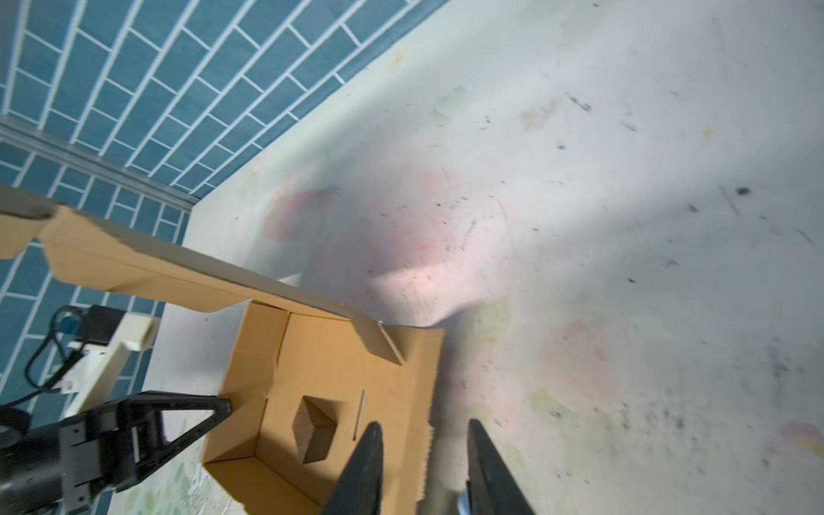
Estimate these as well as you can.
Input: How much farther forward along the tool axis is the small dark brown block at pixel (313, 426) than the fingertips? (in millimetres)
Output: 105
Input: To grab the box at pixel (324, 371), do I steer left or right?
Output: left
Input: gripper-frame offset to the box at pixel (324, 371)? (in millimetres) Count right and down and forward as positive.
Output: -90, 125, 153
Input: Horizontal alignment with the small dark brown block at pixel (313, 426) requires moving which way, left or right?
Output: left
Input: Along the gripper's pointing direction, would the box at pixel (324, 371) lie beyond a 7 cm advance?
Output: yes
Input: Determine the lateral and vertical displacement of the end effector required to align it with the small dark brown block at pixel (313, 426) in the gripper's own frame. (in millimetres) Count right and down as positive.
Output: -88, 137
